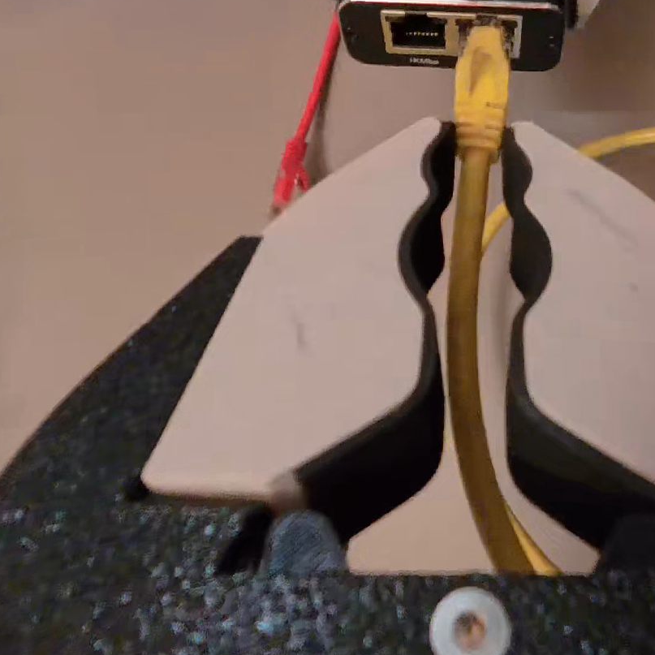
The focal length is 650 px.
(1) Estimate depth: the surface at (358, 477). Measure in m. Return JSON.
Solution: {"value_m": 0.07}
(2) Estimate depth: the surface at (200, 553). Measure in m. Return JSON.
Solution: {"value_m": 0.07}
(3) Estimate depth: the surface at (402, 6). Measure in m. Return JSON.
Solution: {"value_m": 0.14}
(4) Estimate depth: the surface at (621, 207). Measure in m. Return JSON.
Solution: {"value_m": 0.09}
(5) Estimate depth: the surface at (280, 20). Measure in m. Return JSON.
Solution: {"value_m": 0.32}
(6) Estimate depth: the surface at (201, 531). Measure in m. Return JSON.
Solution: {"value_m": 0.07}
